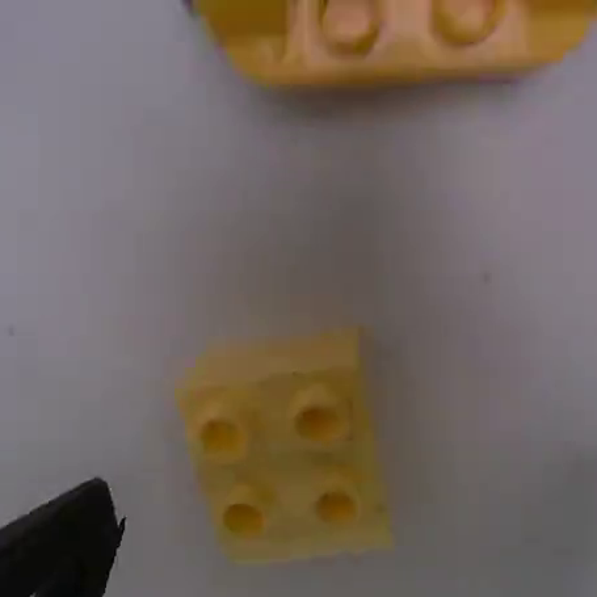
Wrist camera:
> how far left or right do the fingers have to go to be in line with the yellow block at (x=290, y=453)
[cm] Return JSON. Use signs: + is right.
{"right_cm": -1.3}
